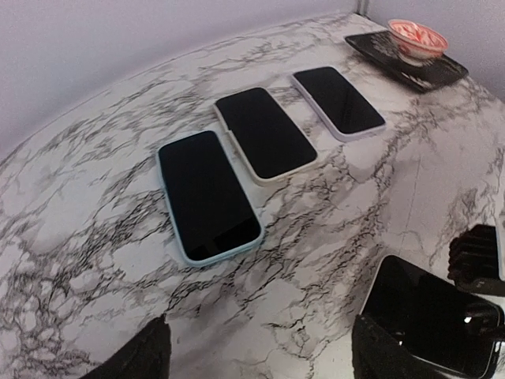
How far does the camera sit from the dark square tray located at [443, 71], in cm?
I'd estimate 37.8cm.
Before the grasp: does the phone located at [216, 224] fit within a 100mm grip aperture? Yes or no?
Yes.
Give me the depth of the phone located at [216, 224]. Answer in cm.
Looks like 23.3cm.
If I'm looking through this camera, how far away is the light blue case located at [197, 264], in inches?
About 8.4in from the camera.
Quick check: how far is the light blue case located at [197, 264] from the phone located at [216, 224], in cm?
~3.9cm
